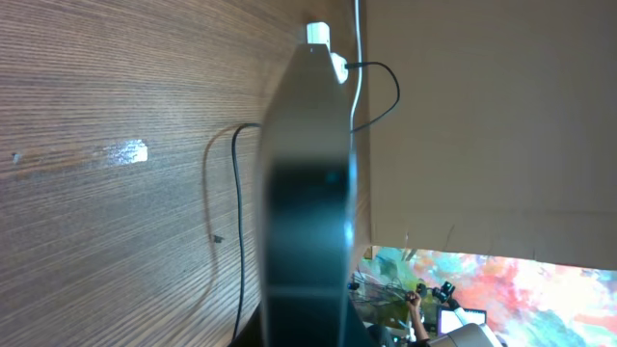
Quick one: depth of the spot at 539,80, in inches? 28.8 inches
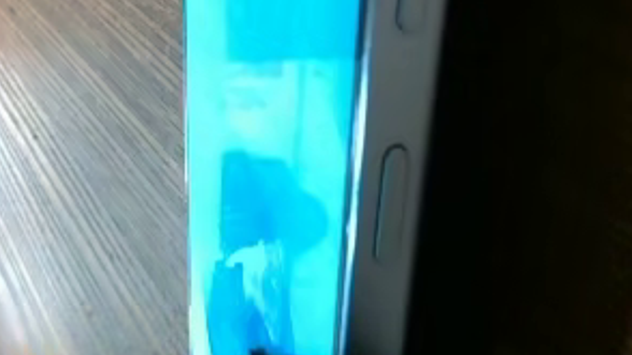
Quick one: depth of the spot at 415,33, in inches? 2.4 inches
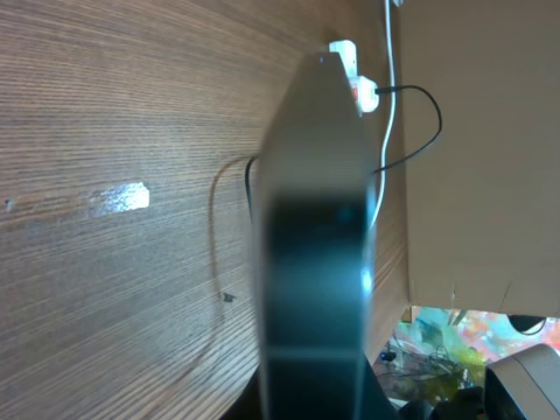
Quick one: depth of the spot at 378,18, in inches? 28.5 inches
